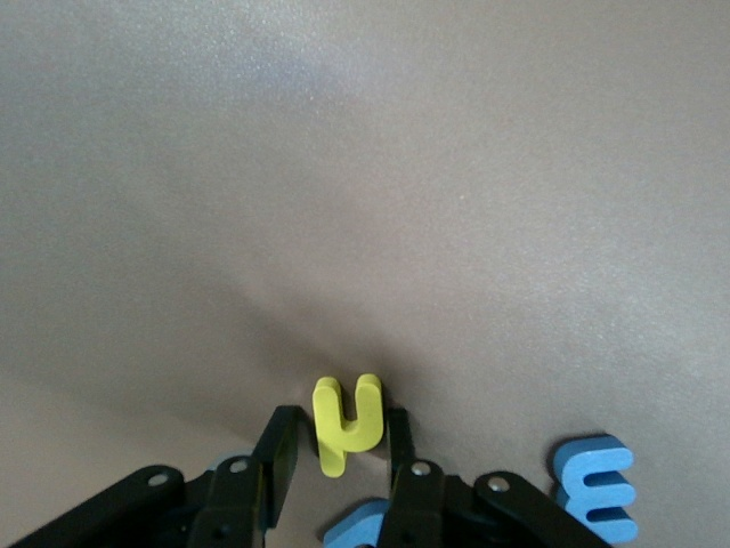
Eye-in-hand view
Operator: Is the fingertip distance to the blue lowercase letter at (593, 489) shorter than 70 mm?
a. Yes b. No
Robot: b
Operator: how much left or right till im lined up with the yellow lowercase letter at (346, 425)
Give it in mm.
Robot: 3 mm to the right.
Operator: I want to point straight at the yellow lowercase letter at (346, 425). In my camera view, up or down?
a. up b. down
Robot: a
